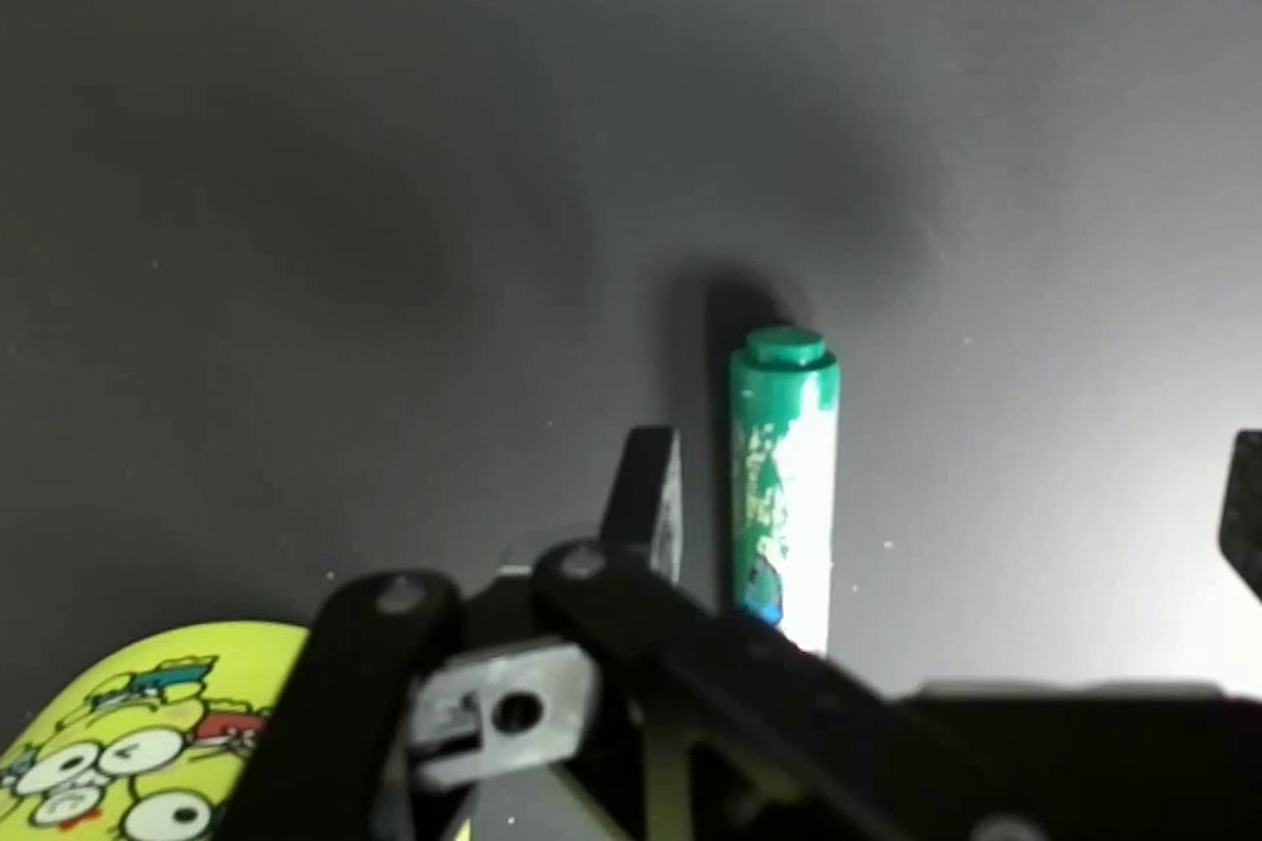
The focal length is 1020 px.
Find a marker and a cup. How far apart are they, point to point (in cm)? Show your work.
Marker: at (781, 481), depth: about 17.9 cm
Cup: at (124, 729), depth: about 15.7 cm
Offset across the image: about 10.8 cm
Depth offset = 17.9 - 15.7 = 2.2 cm
Straight-line distance = sqrt(offset across the image^2 + depth offset^2) = sqrt(10.8^2 + 2.2^2) = 11.0 cm
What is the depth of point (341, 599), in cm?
10.6
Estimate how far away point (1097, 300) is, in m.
0.20
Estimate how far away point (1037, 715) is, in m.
0.09
